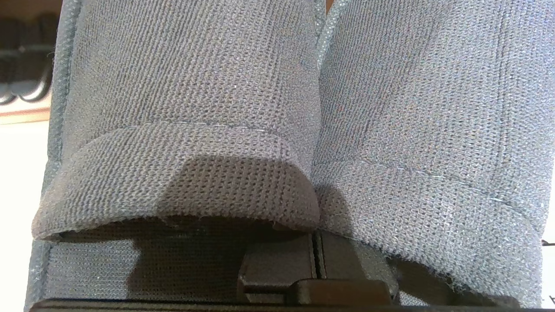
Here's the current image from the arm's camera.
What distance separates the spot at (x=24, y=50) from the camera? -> 0.761 m
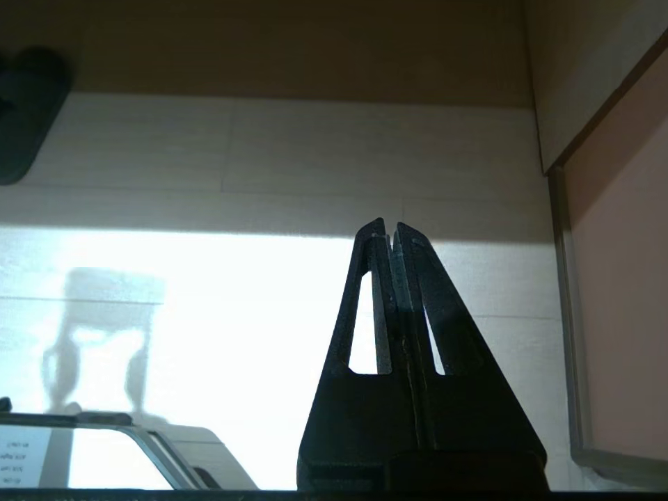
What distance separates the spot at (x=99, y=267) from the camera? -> 0.731 m
